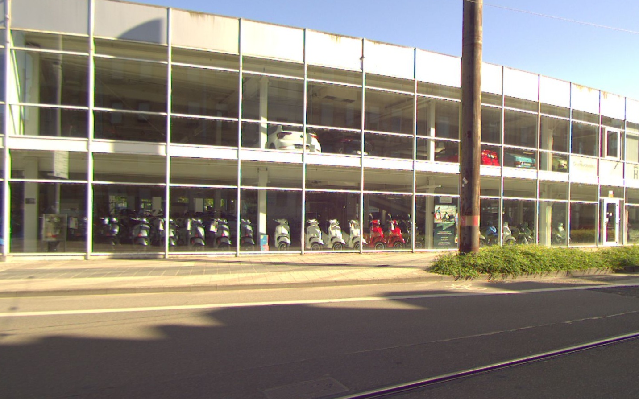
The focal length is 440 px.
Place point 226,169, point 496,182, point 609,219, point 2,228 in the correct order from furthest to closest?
point 609,219 > point 496,182 > point 226,169 > point 2,228

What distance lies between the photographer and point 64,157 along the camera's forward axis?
13894 millimetres

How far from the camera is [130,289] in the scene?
8.59m

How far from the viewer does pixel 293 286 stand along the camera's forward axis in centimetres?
880

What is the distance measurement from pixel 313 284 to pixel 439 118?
575 inches

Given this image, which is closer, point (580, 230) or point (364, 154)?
point (364, 154)

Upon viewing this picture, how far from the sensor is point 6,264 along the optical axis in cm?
1084

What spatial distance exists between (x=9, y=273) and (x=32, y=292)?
1.85 meters

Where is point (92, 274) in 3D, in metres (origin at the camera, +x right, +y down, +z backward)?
(-4.79, 1.54, -9.64)

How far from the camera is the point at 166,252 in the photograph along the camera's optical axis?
13204 millimetres

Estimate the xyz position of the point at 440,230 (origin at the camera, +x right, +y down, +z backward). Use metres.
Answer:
(4.79, 1.17, -17.00)

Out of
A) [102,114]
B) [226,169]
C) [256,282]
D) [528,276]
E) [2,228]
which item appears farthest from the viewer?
[102,114]

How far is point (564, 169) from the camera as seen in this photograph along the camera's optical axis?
60.9 feet

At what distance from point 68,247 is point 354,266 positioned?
8.19 metres

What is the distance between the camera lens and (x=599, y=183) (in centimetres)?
2126

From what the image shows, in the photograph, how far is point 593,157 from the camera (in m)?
19.6

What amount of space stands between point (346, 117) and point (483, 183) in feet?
25.9

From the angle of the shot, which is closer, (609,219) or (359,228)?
(359,228)

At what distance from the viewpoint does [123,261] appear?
11.5 m

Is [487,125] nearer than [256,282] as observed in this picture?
No

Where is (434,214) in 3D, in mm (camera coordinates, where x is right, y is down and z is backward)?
(4529, 549, -16934)

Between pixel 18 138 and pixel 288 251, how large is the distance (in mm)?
7934

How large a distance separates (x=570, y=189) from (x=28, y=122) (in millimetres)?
21811
